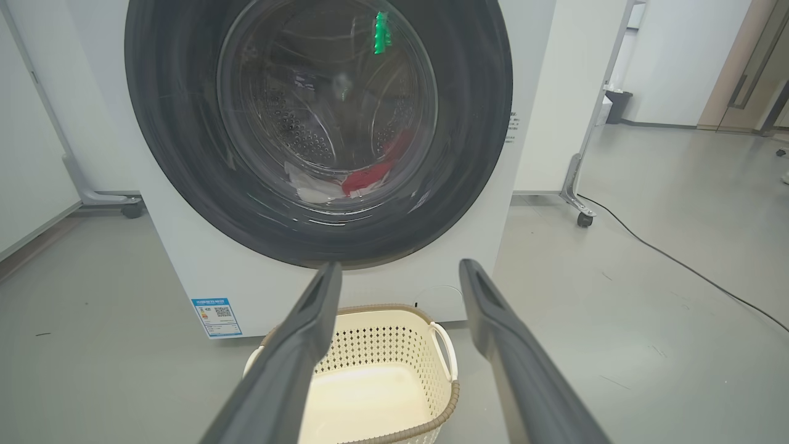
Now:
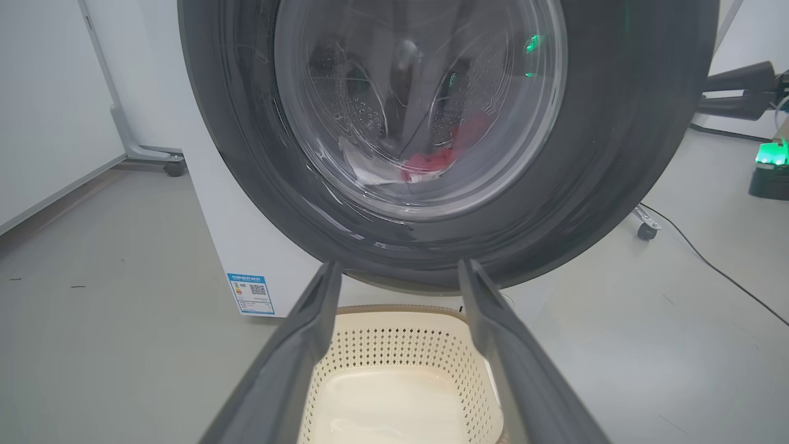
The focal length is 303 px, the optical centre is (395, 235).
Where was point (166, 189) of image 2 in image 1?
[124, 231]
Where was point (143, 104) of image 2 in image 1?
[96, 151]
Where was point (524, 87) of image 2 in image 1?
[435, 107]
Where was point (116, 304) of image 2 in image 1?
[84, 347]
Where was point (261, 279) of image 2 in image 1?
[225, 300]
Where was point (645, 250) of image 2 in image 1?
[586, 237]
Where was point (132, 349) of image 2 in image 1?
[103, 387]
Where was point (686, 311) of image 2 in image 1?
[626, 285]
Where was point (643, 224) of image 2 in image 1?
[580, 213]
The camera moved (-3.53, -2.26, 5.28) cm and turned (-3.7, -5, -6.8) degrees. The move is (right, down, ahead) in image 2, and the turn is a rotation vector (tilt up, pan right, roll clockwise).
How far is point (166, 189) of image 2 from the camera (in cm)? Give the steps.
Same point in image 1: (124, 231)
Lens distortion: too large to triangulate
Depth by eye ≈ 82.6 cm
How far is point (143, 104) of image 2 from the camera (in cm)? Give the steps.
Same point in image 1: (96, 151)
Lens distortion: too large to triangulate
Depth by eye ≈ 83.8 cm
